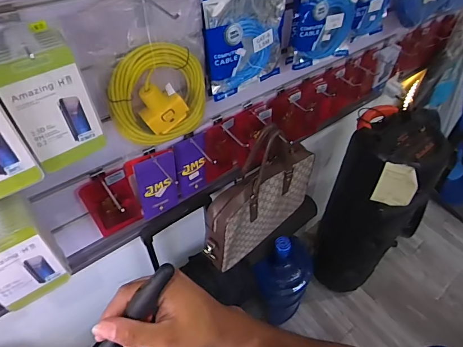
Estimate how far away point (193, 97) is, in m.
0.584
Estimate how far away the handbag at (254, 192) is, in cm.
92.1
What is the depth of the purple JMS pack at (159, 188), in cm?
74.2
